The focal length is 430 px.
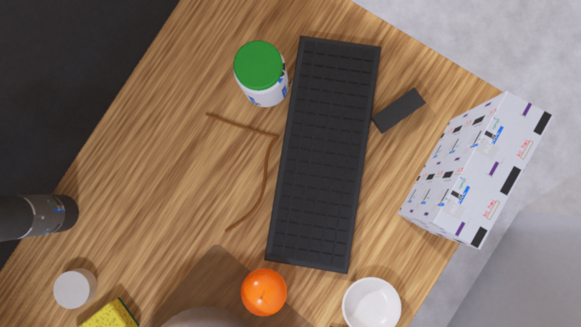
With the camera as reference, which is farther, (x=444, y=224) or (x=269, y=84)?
(x=269, y=84)

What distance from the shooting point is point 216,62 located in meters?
0.704

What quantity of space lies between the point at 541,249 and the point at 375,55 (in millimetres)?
785

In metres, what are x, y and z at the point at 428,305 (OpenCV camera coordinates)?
(0.434, 0.446, 1.358)

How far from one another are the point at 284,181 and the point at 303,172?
32 millimetres

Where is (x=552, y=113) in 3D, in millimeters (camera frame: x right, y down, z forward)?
(833, -158, 1379)

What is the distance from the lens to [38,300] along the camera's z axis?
2.272ft

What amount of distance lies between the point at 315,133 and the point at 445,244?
0.863ft

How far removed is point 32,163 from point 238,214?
1.272 ft

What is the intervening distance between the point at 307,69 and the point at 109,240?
416 mm

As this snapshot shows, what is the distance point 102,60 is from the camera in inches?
30.36

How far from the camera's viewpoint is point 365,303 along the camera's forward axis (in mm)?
665

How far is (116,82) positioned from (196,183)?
0.315 m

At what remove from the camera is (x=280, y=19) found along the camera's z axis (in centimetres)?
70.4

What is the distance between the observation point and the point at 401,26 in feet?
4.657

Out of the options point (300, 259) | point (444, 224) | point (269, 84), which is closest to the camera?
point (444, 224)

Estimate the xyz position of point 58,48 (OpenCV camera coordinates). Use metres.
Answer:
(-0.351, -0.173, 0.656)

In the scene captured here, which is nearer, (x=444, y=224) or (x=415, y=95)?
(x=444, y=224)

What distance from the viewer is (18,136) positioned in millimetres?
688

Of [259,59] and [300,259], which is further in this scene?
[300,259]

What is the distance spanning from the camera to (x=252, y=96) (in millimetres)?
628

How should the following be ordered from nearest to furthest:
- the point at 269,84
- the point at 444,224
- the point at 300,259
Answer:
1. the point at 444,224
2. the point at 269,84
3. the point at 300,259

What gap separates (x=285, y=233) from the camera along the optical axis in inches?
26.28
